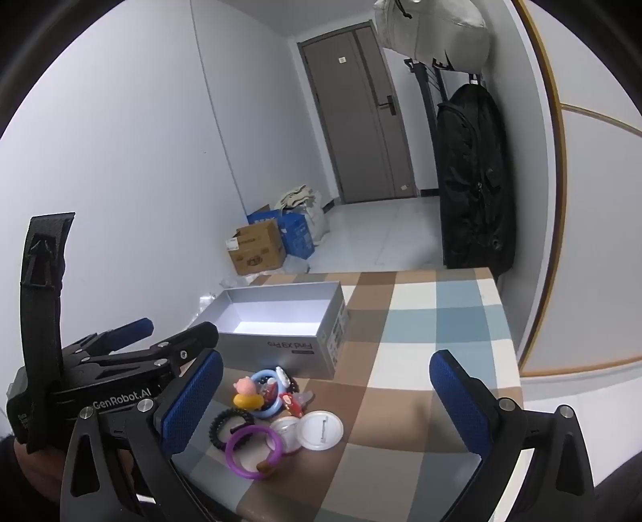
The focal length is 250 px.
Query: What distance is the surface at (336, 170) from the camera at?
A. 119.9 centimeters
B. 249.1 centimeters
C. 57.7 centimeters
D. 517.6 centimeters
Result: B
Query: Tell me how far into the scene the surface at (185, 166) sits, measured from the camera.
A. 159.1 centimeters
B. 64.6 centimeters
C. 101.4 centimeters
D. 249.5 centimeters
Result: C
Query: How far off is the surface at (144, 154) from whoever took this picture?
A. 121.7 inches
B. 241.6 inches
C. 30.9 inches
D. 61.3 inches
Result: C
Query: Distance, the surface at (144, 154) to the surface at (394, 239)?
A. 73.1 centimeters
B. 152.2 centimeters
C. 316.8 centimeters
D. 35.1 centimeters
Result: B
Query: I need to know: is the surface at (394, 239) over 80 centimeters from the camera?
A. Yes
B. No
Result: A
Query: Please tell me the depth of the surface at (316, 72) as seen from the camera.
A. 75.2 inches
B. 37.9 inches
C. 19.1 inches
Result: A
